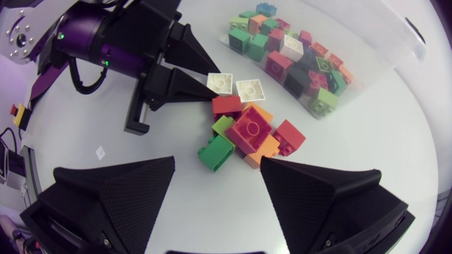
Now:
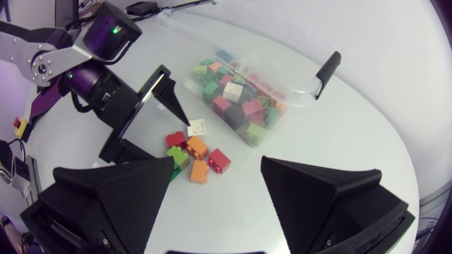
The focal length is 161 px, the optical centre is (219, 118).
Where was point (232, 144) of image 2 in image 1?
[295, 115]
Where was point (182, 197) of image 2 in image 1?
[233, 193]
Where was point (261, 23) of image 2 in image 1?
out of view
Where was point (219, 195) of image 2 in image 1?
hidden
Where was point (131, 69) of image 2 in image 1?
hidden
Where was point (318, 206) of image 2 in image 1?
on the gripper
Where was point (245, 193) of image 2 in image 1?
hidden
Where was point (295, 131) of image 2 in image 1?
[355, 103]
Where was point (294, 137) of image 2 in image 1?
[355, 110]
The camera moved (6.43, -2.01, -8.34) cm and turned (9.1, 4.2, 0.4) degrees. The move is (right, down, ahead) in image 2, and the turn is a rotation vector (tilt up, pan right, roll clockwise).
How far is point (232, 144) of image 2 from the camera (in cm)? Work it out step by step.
Match in image 1: (295, 115)
Lens distortion: too large to triangulate
Depth ≈ 28.9 cm
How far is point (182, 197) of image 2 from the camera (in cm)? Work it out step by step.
Match in image 1: (233, 193)
Lens distortion: too large to triangulate
Depth ≈ 23.2 cm
